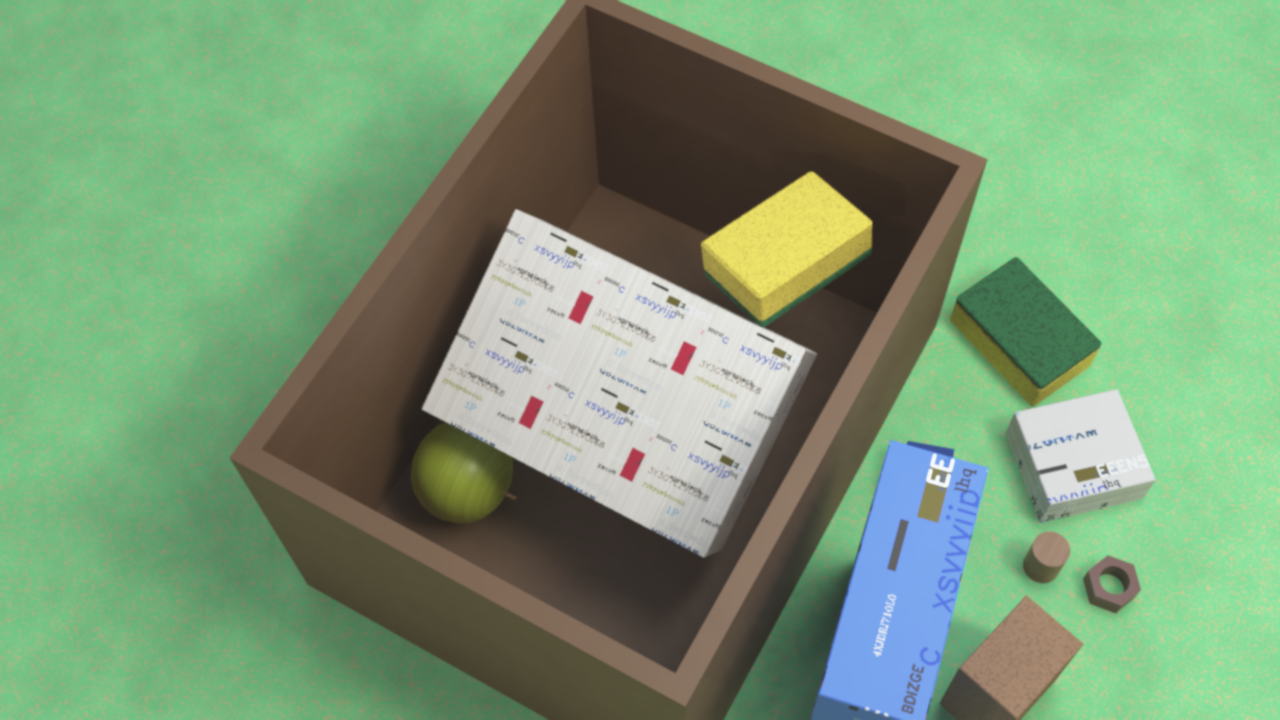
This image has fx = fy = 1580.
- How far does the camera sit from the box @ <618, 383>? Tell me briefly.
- Around 101.8cm.
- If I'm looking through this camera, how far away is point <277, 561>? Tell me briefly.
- I'd estimate 111.7cm.
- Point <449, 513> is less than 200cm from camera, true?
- Yes
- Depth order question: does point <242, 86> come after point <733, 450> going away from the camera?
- Yes
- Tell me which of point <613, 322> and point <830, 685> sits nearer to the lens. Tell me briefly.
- Point <830, 685> is nearer.
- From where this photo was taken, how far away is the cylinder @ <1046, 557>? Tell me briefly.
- Close to 107.2cm.
